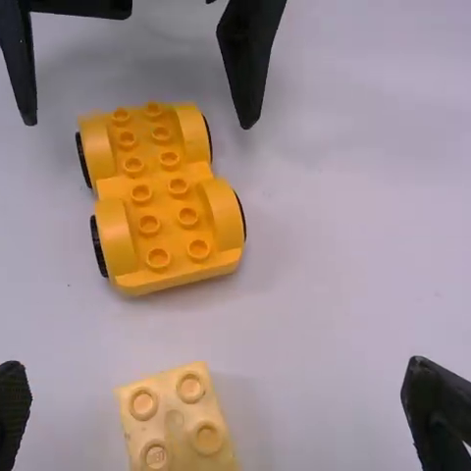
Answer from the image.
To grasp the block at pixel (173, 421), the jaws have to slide left.
